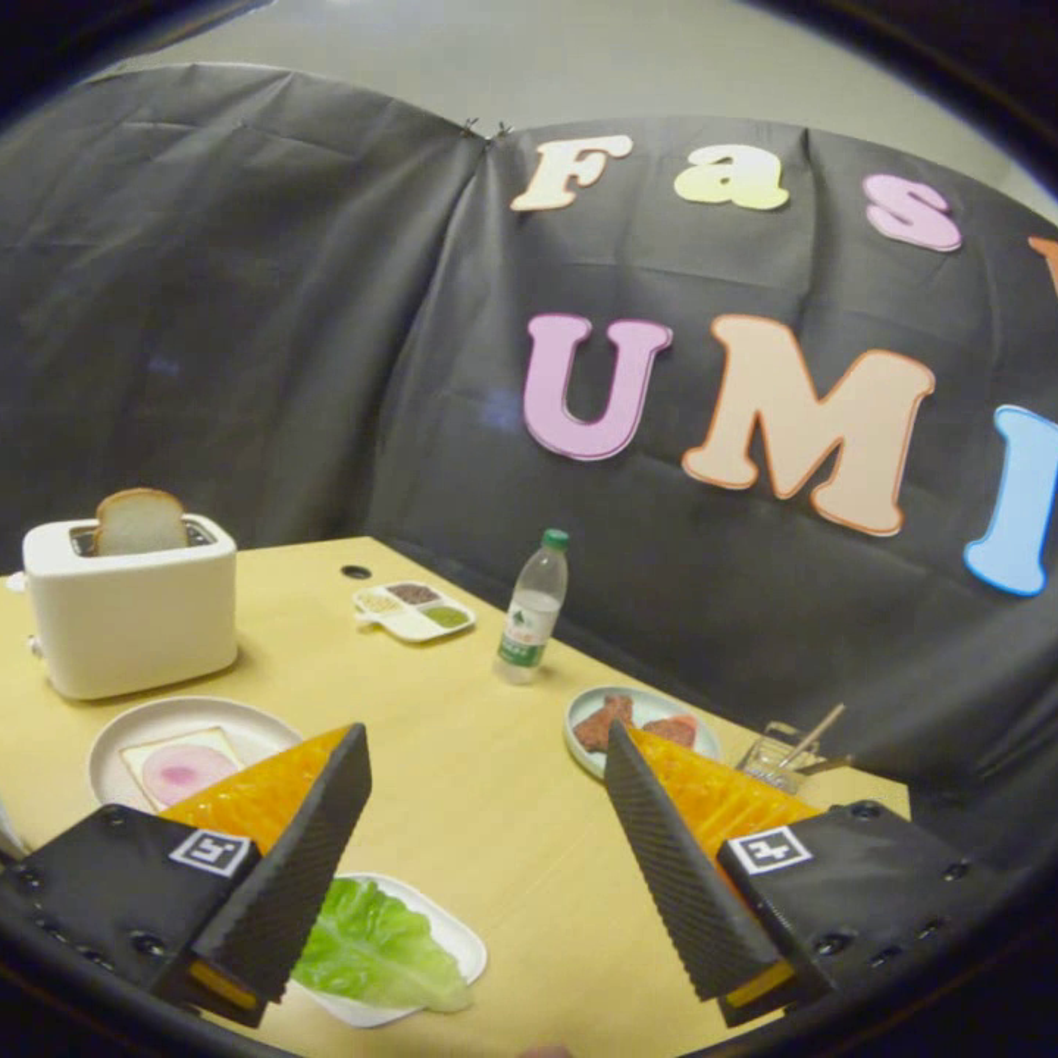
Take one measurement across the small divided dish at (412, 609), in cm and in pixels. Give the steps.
Actual size ≈ 18.2 cm
Edges: (354, 612), (472, 612)
Apparent size = 472 − 354 = 118 px
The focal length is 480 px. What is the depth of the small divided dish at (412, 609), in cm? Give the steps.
Depth = focal length × actual size ÷ apparent size = 480 × 18.2 ÷ 118 = 74.0 cm
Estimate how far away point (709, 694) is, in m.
0.717
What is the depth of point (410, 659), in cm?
61.0
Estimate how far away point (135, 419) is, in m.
0.694
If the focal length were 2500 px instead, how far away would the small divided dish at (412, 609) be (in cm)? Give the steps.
Depth = focal length × actual size ÷ apparent size = 2500 × 18.2 ÷ 118 = 385.6 cm
